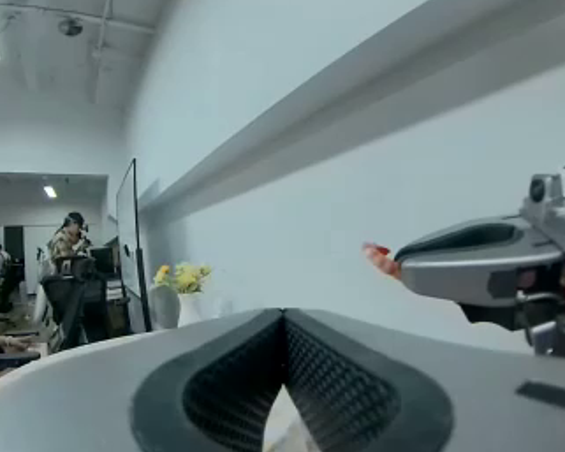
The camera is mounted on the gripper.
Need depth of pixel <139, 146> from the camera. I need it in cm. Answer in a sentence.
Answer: The z-distance from the camera to pixel <139, 146> is 207.5 cm.
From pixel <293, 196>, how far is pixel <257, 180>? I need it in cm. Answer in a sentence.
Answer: The straight-line distance between pixel <293, 196> and pixel <257, 180> is 21.2 cm.
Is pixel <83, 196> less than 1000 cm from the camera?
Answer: yes
